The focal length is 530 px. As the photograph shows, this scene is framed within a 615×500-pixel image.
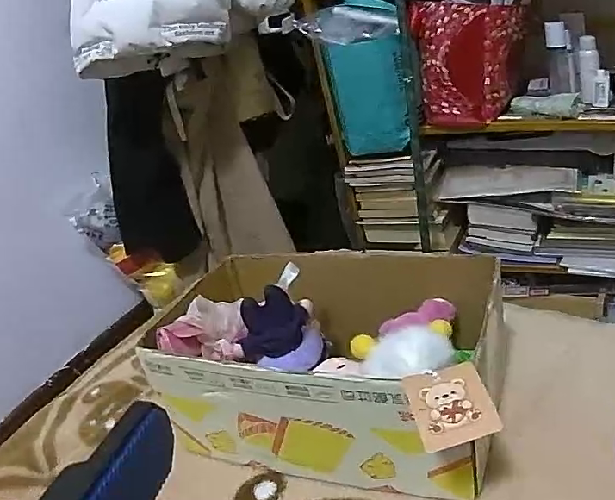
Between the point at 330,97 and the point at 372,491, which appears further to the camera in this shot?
the point at 330,97

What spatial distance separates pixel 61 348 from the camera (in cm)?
130.5

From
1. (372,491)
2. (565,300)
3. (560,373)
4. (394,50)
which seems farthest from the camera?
(565,300)

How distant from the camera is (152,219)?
1.183 metres

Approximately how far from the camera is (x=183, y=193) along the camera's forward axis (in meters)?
1.211

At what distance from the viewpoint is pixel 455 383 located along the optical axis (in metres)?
0.268

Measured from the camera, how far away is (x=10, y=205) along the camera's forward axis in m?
1.155

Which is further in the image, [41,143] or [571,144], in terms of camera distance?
[41,143]

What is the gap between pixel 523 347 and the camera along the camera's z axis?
0.440 m

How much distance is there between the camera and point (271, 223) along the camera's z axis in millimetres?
1243

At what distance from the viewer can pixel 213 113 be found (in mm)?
1160

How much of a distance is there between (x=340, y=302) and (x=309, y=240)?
3.003 feet

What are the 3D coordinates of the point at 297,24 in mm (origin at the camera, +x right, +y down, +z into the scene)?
(-31, -447, 998)

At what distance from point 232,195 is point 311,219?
0.226m

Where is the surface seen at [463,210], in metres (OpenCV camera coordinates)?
(0.353, -0.090, 1.169)

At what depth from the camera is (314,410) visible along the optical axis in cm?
32.2

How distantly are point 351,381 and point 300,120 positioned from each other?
1.054 metres

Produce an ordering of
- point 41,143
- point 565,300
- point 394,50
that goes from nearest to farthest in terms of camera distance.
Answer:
point 394,50
point 565,300
point 41,143

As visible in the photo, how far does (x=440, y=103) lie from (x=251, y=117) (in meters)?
0.432

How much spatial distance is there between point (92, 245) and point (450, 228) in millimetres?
914

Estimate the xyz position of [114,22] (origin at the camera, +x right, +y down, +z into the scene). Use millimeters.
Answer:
(-345, -384, 820)

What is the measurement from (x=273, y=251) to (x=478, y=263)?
35.91 inches

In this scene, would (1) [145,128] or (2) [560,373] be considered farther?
(1) [145,128]
